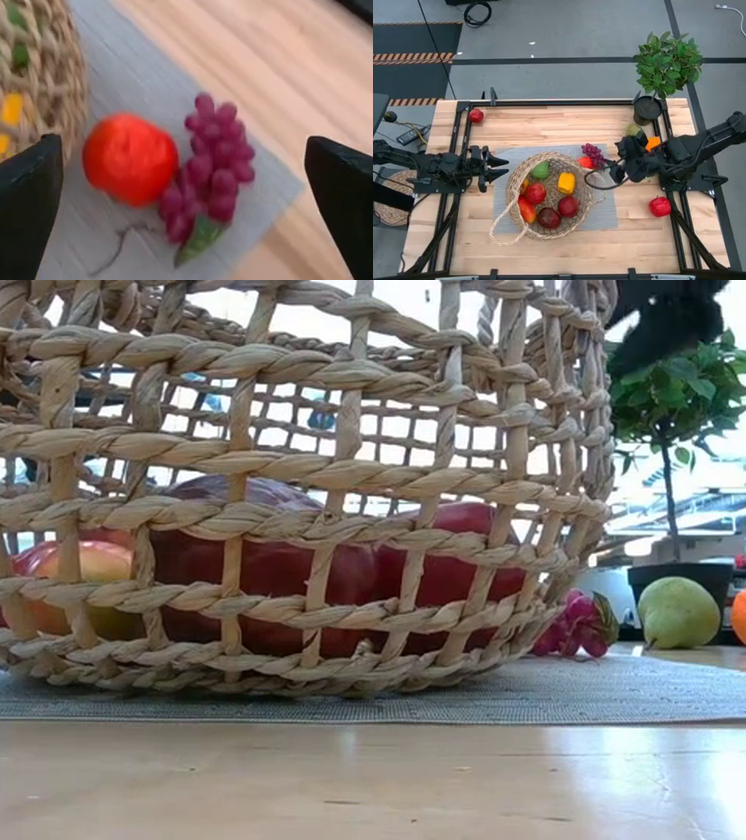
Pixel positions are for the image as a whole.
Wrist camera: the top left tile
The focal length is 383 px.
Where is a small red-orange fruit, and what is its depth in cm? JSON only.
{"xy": [130, 157], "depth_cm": 27.9}
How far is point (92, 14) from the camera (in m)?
0.439
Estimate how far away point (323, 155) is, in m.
0.097
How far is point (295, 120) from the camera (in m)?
0.373
